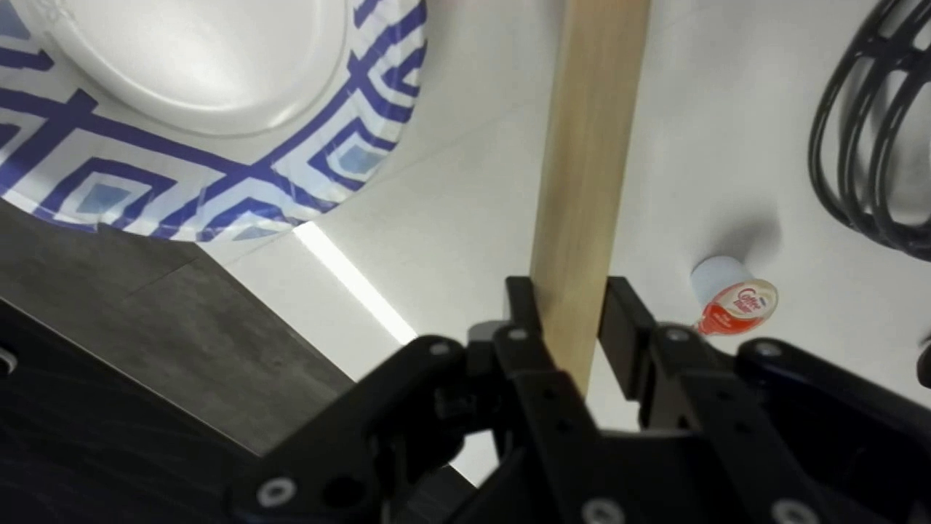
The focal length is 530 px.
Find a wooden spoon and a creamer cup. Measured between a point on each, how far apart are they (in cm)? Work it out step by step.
Wooden spoon: pixel (590, 145), depth ≈ 14.3 cm
Creamer cup: pixel (734, 305), depth ≈ 25.0 cm
Offset in the image plane ≈ 10.5 cm
Depth offset = 25.0 − 14.3 = 10.7 cm
Straight-line distance = √(offset in the image plane² + depth offset²) = √(10.5² + 10.7²) = 15.0 cm
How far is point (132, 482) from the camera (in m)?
1.748
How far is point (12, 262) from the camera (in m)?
1.195
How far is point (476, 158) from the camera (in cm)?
22.1
